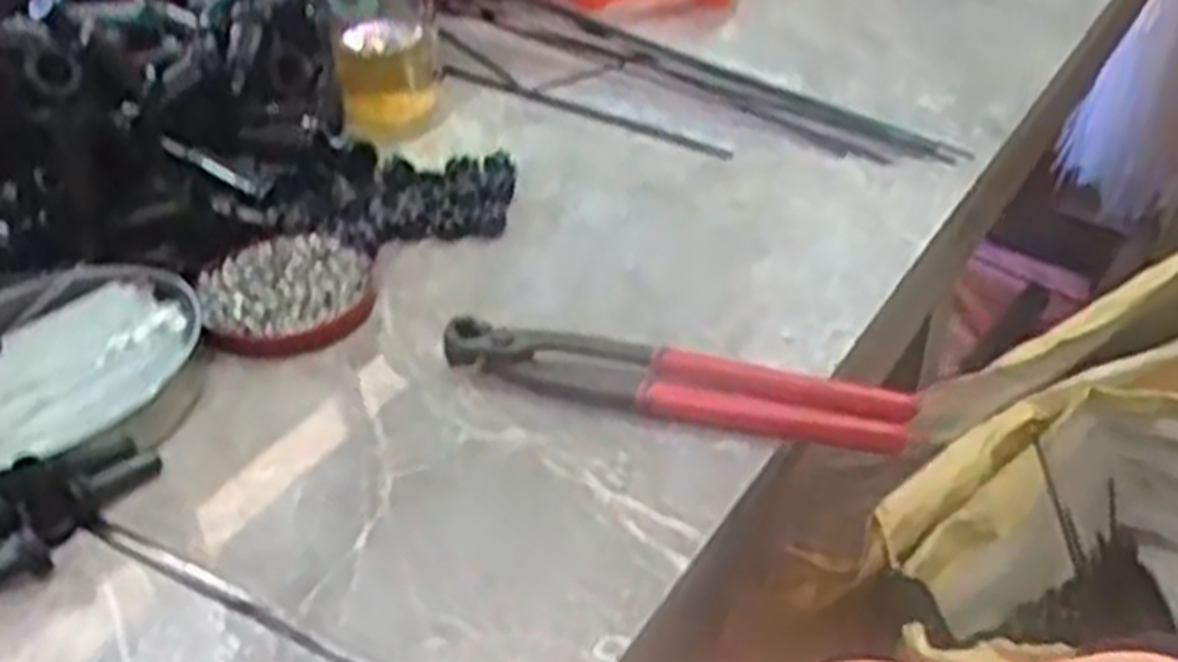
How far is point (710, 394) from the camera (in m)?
0.527
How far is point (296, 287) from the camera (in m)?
0.579
